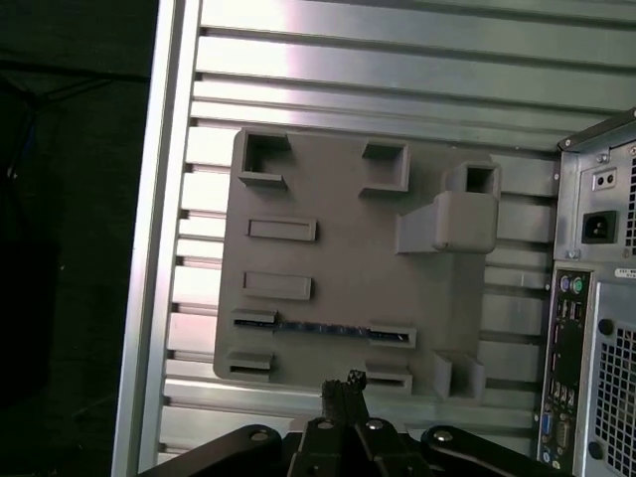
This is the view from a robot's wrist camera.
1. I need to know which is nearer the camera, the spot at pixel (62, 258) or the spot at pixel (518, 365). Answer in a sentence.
Between the spot at pixel (62, 258) and the spot at pixel (518, 365), the one that comes first in depth is the spot at pixel (518, 365).
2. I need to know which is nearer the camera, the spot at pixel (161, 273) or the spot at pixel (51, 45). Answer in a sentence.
Between the spot at pixel (161, 273) and the spot at pixel (51, 45), the one that comes first in depth is the spot at pixel (161, 273).
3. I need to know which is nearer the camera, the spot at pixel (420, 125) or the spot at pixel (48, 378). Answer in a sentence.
Between the spot at pixel (420, 125) and the spot at pixel (48, 378), the one that comes first in depth is the spot at pixel (420, 125).
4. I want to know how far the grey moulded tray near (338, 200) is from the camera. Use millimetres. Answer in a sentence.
Measured from the camera, the grey moulded tray near (338, 200) is 328 millimetres away.
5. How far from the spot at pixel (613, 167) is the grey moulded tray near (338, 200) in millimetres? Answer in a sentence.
Measured point to point, the grey moulded tray near (338, 200) and the spot at pixel (613, 167) are 206 millimetres apart.
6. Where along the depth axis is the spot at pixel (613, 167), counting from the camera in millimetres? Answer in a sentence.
From the lens, the spot at pixel (613, 167) is about 286 millimetres away.
